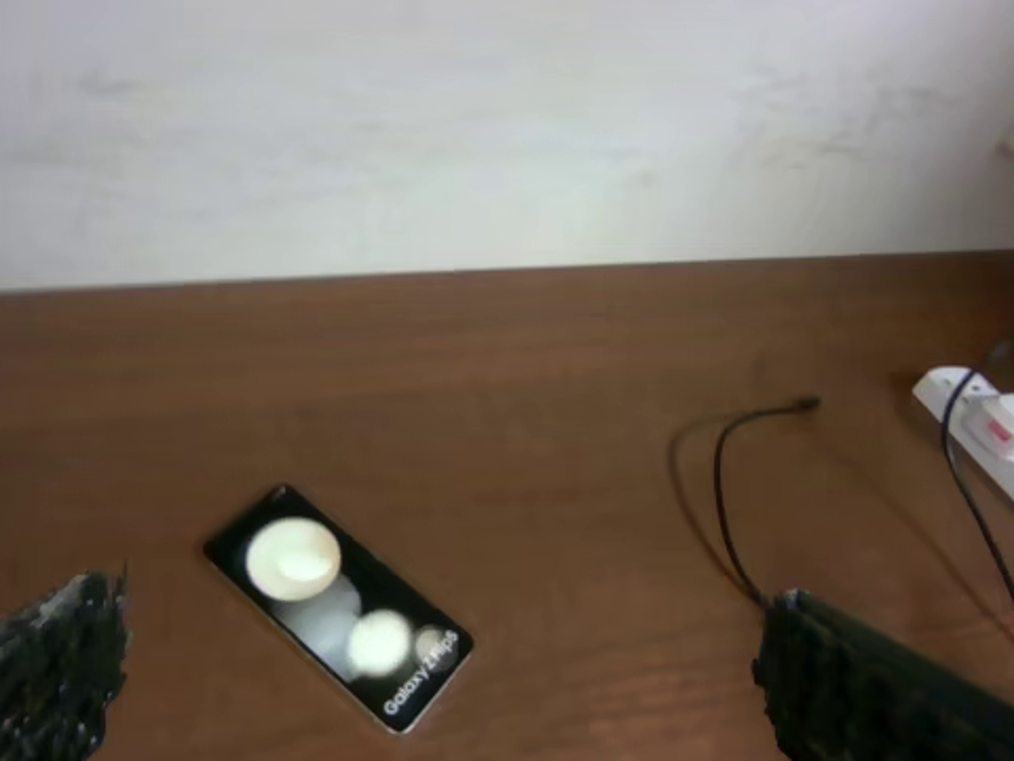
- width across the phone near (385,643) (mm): 68
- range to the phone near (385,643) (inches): 15
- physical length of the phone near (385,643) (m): 0.16
